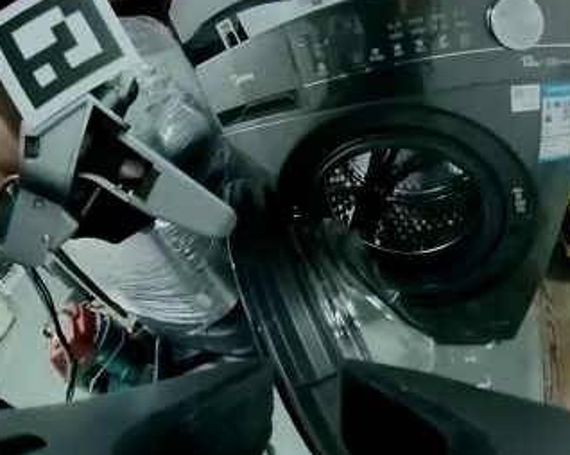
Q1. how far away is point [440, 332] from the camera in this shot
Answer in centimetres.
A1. Roughly 64 centimetres.

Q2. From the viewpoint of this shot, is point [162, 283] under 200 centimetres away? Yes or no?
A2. Yes.

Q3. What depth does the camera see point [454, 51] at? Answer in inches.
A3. Roughly 10 inches.

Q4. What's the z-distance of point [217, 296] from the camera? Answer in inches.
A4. Roughly 31 inches.

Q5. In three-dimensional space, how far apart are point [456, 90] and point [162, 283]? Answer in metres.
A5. Roughly 0.79 metres.

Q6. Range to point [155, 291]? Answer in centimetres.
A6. Roughly 75 centimetres.

